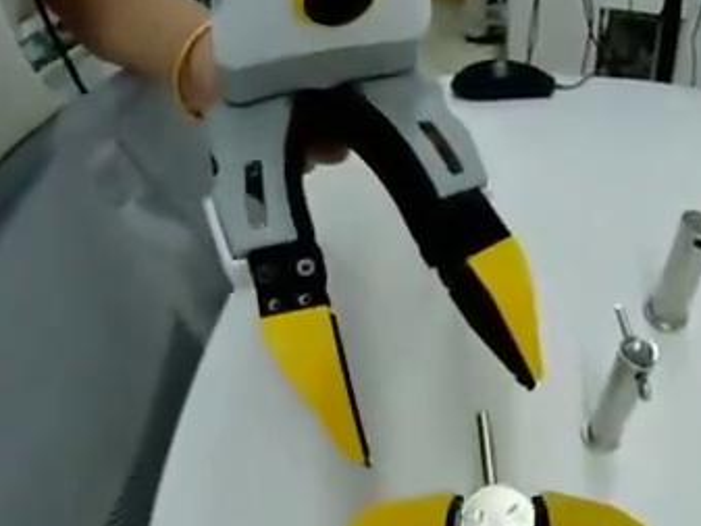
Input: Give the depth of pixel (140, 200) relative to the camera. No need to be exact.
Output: 27 centimetres
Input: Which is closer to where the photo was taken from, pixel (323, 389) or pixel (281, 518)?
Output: Pixel (323, 389)
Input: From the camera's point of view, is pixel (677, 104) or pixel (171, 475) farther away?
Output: Pixel (677, 104)
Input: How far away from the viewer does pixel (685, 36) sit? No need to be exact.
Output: 130 centimetres
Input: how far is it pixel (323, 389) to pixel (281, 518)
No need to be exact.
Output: 9 centimetres
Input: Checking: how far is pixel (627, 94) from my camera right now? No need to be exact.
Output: 39 centimetres
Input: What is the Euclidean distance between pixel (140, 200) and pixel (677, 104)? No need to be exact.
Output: 51 centimetres
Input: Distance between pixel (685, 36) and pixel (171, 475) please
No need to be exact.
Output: 214 centimetres
